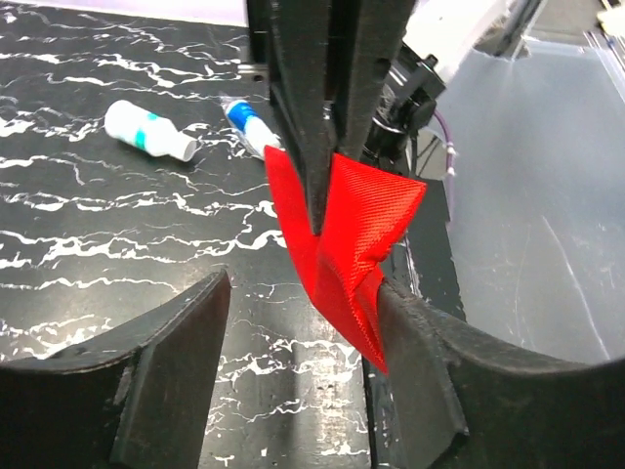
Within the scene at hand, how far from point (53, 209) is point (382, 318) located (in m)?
0.41

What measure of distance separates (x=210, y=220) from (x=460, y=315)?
30.0cm

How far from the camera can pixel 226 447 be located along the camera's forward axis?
335 millimetres

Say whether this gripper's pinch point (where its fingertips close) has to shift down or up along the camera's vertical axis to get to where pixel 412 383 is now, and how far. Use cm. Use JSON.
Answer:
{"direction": "down", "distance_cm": 2.0}

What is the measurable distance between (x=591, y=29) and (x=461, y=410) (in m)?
0.97

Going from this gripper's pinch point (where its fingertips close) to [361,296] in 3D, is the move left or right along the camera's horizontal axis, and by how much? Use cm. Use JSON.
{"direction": "right", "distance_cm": 2.2}

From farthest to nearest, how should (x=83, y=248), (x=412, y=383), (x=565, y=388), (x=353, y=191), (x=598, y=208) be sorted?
(x=598, y=208), (x=83, y=248), (x=353, y=191), (x=412, y=383), (x=565, y=388)

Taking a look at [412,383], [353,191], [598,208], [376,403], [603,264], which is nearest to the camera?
[412,383]

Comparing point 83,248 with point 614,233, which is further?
point 614,233

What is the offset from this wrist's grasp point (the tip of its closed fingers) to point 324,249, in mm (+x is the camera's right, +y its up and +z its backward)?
(10, 14, -10)

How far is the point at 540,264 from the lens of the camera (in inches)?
18.67

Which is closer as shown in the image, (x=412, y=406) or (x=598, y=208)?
(x=412, y=406)

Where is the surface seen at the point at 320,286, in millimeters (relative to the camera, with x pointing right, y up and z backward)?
(7, -23, -181)

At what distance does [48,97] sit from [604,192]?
773mm

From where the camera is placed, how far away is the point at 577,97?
0.64m

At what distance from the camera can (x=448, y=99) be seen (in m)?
0.59

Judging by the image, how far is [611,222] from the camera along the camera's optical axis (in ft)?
1.72

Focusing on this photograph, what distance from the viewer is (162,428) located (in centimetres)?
8.6

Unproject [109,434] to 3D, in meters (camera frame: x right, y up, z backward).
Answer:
(-0.033, -0.033, -0.064)

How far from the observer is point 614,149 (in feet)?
1.95

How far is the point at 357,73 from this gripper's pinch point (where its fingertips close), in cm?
8.7

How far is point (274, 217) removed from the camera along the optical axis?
45.0cm

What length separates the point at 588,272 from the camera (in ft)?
1.58

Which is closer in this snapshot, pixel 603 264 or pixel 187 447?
pixel 187 447

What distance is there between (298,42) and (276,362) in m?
0.31

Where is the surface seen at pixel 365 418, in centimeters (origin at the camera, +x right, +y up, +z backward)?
(5.8, -17.3, -36.3)

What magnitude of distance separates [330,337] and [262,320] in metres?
0.07
